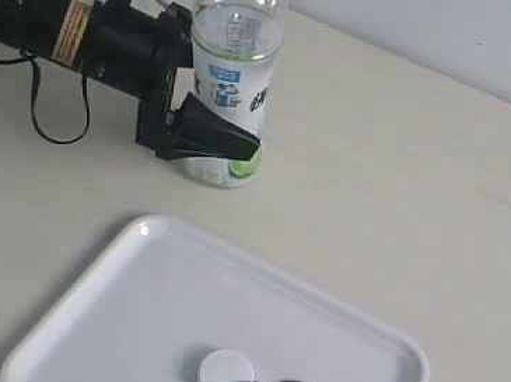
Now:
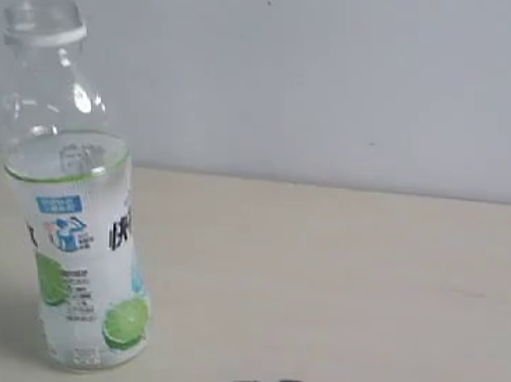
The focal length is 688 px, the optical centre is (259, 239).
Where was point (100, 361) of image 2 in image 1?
[221, 182]
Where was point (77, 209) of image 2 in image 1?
[236, 80]
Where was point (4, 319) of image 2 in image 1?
hidden
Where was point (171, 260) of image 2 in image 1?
[282, 108]
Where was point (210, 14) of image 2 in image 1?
out of view
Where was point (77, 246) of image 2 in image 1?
[228, 104]
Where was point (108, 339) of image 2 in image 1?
[230, 170]
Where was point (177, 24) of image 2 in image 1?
out of view
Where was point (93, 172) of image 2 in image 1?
[254, 58]
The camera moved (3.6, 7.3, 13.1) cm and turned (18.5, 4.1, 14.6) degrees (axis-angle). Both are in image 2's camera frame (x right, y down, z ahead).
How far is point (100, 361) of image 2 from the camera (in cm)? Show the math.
In image 1: (221, 182)
Lens distortion: small
Without the rotation = (221, 182) rotated by (-18.5, -4.1, -14.6) degrees = (185, 424)
Disparity in x = 185 - 100 = 85 px
Pixels from centre = 185 - 259 = -74 px
Depth = (focal length × move right - pixels from centre × move ahead) / disparity = (688 × 3.6 - (-74) × 13.1) / 85 = (2476.8 - (-969.4)) / 85 = 3446.2 / 85 = 40.5 cm
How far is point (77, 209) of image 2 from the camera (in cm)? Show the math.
In image 1: (236, 80)
Lens distortion: small
Without the rotation = (236, 80) rotated by (-18.5, -4.1, -14.6) degrees = (177, 320)
Disparity in y = 320 - 209 = 111 px
Pixels from centre = 320 - 239 = 81 px
Depth = (focal length × move down - pixels from centre × move ahead) / disparity = (688 × 7.3 - 81 × 13.1) / 111 = (5022.4 - 1061.1) / 111 = 3961.3 / 111 = 35.7 cm
